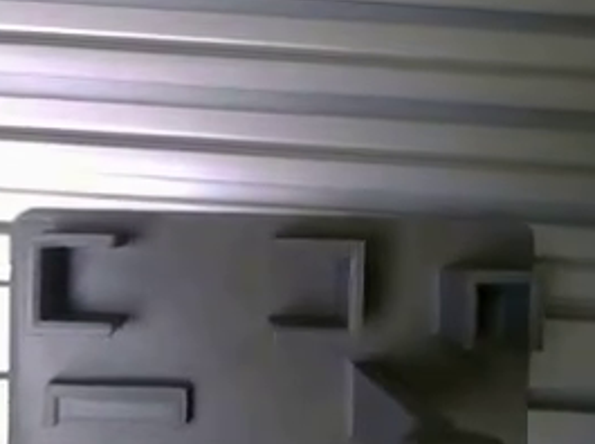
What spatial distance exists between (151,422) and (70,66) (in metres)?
0.151

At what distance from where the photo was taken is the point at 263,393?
364 mm

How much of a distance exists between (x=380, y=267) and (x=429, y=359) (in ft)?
0.144

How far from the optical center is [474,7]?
381mm

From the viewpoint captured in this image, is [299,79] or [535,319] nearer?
[535,319]

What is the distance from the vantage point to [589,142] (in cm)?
38.6

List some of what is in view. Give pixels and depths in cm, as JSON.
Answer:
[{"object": "slatted table", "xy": [340, 12], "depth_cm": 37.5}, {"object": "grey tray", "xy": [227, 330], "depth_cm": 36.3}]

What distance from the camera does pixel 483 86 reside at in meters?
0.381

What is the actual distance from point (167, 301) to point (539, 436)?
16.8cm

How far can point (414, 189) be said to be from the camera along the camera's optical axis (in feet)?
1.242

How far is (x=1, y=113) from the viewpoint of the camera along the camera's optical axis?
36.2cm

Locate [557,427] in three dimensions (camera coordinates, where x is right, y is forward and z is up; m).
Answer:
(0.110, 0.385, -0.088)

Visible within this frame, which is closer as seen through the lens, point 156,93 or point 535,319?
point 535,319

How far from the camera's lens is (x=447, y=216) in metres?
0.380

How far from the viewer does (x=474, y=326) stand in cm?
33.5

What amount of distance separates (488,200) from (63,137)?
0.588ft

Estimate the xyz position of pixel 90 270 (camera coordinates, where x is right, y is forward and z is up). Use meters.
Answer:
(-0.085, 0.358, -0.020)
